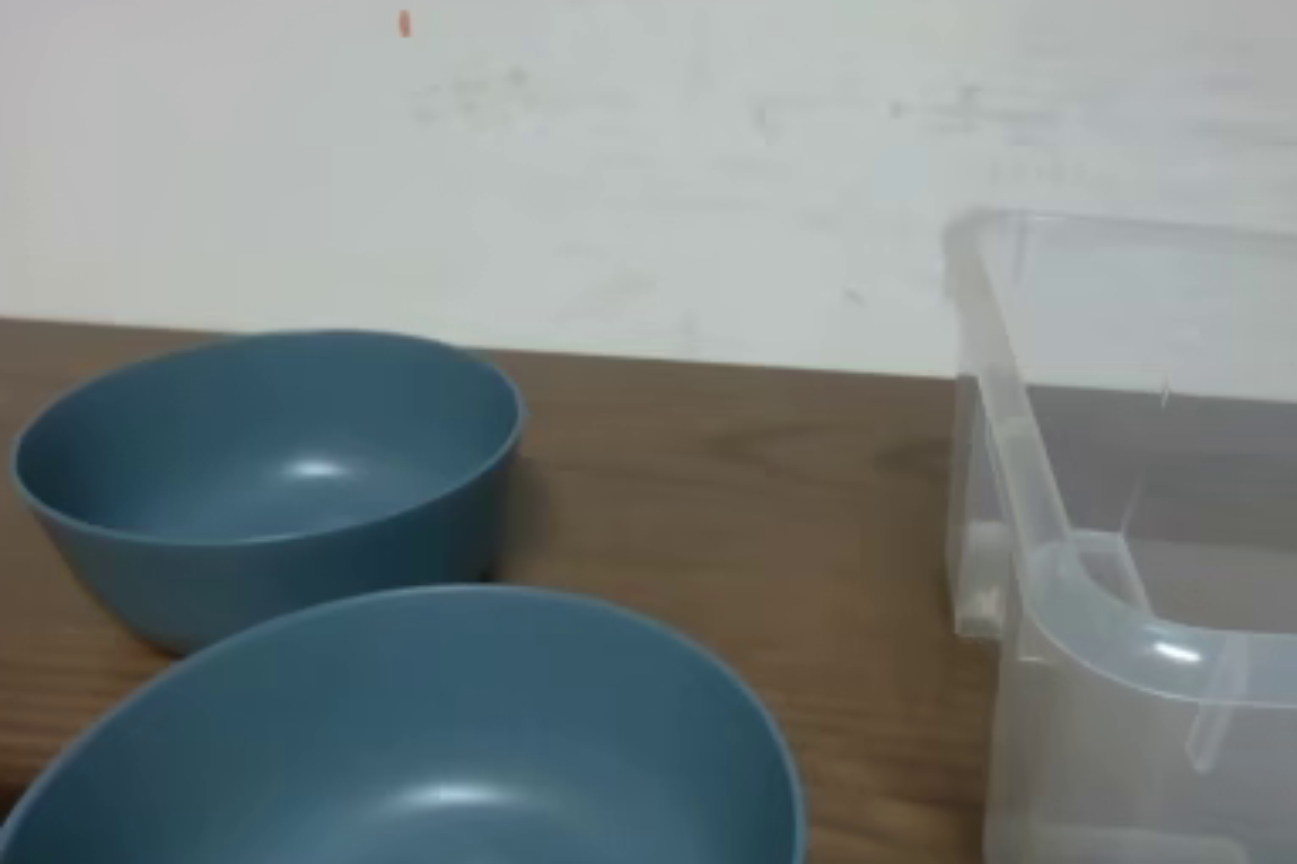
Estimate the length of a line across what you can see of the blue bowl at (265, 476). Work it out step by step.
Actual size ~ 15.8 cm
Opposite edges: (47, 534), (523, 414)
Size in the image = sqrt((523 - 47)**2 + (534 - 414)**2) = 491 px
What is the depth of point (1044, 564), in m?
0.206
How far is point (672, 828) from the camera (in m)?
0.300
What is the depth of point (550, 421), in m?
0.545
